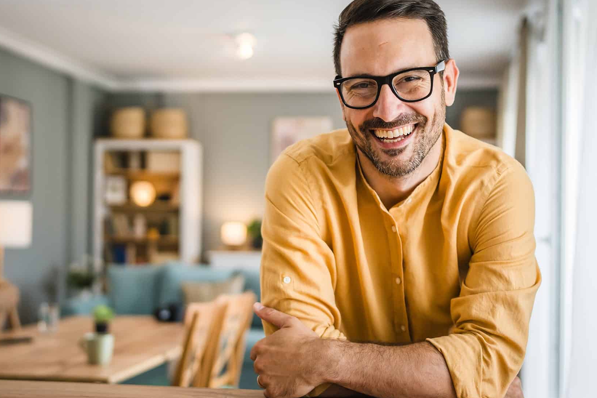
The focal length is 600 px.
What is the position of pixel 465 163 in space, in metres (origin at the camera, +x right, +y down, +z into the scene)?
(0.36, -0.08, 1.31)

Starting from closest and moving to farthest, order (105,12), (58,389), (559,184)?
1. (58,389)
2. (559,184)
3. (105,12)

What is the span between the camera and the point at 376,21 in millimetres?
1181

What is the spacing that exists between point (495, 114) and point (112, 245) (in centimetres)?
452

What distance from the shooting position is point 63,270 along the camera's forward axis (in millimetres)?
6215

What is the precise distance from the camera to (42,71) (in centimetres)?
583

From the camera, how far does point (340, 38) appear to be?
1290 mm

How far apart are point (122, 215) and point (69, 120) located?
1.22m

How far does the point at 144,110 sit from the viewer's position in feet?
23.5

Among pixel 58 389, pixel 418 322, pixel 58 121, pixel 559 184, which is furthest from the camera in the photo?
pixel 58 121

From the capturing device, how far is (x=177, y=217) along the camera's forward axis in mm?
6862

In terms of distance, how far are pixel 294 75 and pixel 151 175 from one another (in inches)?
79.5

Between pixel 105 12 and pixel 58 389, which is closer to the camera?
pixel 58 389

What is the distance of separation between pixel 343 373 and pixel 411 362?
0.12 metres

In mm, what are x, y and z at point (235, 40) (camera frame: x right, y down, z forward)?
(-541, -1360, 5100)

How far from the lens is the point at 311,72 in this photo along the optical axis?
6516 millimetres

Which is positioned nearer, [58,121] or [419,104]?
[419,104]

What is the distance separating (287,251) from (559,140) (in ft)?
9.17

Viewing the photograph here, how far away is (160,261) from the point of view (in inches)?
262

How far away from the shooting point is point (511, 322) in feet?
3.69

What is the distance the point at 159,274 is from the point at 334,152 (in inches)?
158

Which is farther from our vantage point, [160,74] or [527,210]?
[160,74]

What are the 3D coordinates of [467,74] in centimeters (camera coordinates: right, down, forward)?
(183, -136, 648)
